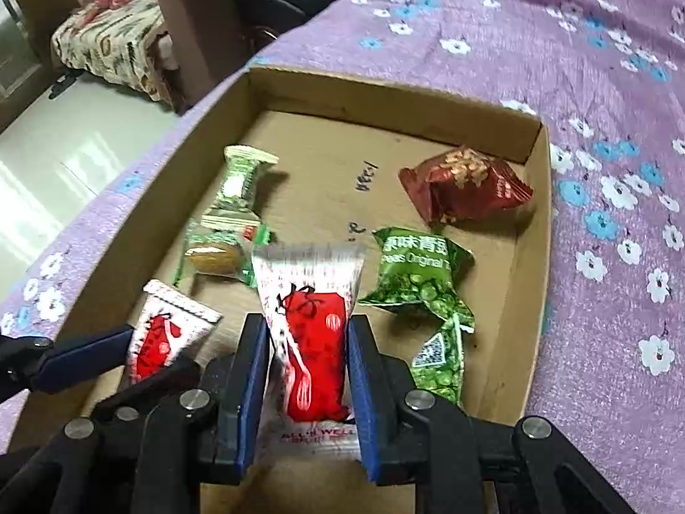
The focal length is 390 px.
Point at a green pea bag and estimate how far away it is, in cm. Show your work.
Location: (421, 263)
Edges: (417, 305), (436, 234)
Span in pixels = √((436 − 417)² + (305 − 234)²) = 73 px
True span ≈ 3.2 cm
Depth = focal length × true span ÷ span in pixels = 390 × 3.2 ÷ 73 = 17.1 cm
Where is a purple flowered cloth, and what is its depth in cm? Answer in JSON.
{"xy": [618, 134], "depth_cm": 21.5}
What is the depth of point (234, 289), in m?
0.201
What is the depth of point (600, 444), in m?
0.121
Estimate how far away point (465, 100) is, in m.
0.204
